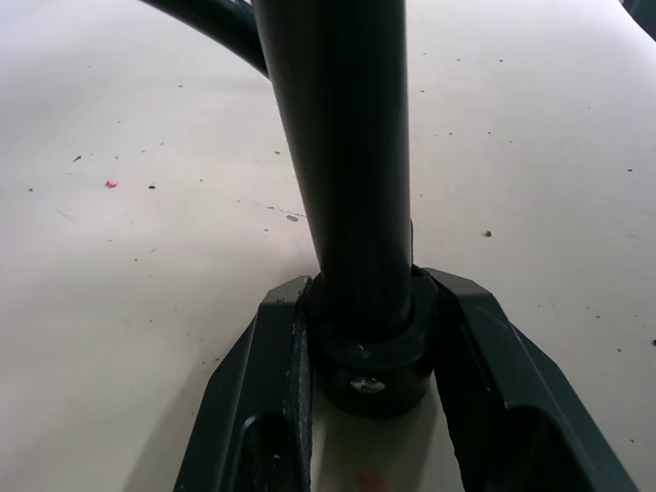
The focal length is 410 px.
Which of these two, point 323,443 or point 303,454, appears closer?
point 303,454

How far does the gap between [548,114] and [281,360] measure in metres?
0.173

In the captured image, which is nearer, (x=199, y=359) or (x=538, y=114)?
(x=199, y=359)

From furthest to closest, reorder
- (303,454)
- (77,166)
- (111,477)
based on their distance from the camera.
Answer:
(77,166), (111,477), (303,454)

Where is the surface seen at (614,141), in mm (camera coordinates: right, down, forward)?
(118, -42, 162)

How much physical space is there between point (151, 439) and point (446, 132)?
0.151 meters

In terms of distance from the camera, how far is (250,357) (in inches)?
2.52

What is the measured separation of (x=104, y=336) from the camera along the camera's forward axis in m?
0.106

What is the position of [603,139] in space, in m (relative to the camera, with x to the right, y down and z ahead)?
(0.114, -0.043, 0.164)

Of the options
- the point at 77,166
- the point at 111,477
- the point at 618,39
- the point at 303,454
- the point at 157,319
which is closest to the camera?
the point at 303,454

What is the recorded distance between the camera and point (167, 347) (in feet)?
0.341

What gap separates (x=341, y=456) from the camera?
86 millimetres

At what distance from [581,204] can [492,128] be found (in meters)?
0.051

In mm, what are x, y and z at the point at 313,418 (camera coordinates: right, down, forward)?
(-3, 40, 91)

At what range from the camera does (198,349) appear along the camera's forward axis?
103mm

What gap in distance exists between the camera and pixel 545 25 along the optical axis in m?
0.242

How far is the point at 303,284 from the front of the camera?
3.35 inches

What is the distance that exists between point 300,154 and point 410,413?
0.064 meters

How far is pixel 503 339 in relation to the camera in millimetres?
65

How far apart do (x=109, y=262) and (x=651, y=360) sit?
6.04 inches

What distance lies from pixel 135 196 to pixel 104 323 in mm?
55

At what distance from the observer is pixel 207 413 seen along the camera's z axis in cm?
6.0

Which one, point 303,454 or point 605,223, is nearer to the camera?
point 303,454
